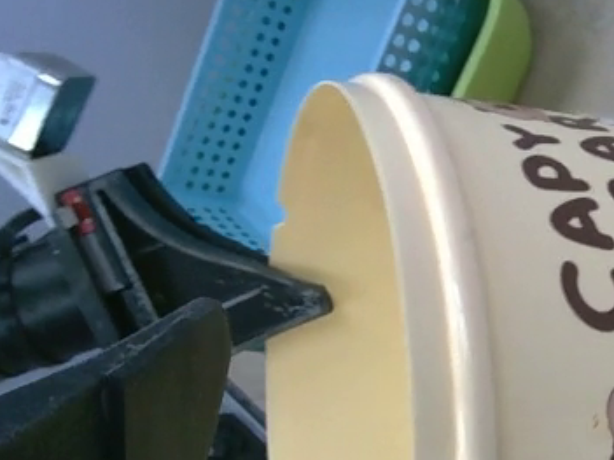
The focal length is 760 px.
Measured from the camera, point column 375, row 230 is 365 mm away.
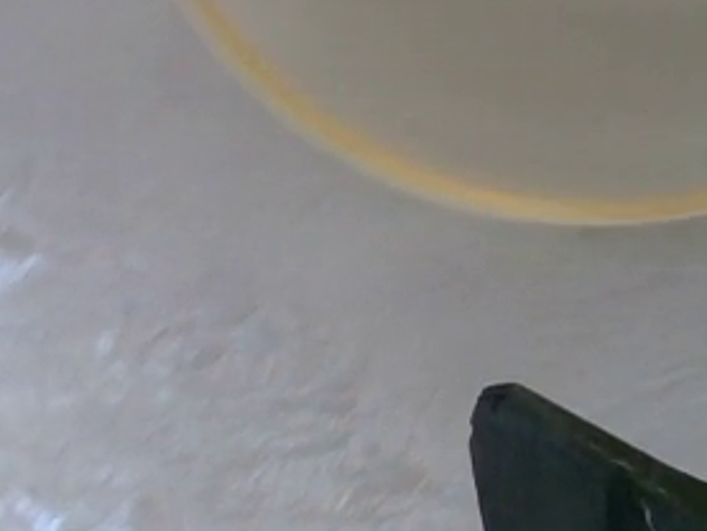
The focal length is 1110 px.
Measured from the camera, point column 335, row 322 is 309 mm away.
